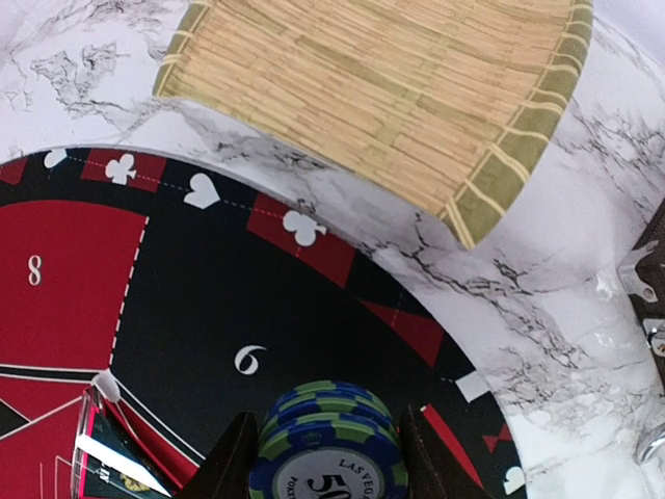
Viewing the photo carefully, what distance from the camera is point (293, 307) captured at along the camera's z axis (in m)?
0.13

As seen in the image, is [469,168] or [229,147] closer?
[469,168]

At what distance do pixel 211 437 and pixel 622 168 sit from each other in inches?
9.54

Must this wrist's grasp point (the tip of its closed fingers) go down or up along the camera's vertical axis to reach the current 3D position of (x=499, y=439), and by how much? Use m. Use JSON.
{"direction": "down", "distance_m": 0.032}

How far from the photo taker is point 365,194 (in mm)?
140

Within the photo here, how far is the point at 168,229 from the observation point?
5.27 inches

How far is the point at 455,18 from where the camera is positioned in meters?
0.14

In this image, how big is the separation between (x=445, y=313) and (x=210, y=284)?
93 millimetres

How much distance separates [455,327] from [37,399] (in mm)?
195

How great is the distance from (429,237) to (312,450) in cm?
9.3

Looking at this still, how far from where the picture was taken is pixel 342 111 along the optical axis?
11.9 centimetres

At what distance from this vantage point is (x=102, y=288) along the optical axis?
0.13m

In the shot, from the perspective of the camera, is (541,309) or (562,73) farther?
(541,309)

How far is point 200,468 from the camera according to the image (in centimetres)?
6.4

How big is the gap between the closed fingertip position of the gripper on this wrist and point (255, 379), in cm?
4.5

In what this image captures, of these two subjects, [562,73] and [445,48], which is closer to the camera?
[562,73]

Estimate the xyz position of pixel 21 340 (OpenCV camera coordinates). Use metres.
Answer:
(-0.146, 0.045, 0.126)

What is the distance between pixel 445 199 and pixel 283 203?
0.197ft

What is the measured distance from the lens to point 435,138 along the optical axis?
0.12m

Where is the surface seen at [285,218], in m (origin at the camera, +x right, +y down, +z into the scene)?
(-0.015, -0.011, 0.135)

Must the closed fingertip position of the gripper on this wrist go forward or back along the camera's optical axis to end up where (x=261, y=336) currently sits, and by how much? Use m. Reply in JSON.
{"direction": "forward", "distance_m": 0.037}

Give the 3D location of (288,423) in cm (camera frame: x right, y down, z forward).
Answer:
(-0.9, 4.2, 7.9)

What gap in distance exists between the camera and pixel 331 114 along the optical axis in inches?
4.65

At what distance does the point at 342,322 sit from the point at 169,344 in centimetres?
6.8

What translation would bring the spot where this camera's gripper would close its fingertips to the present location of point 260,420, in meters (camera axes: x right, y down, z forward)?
(-0.026, 0.015, 0.033)
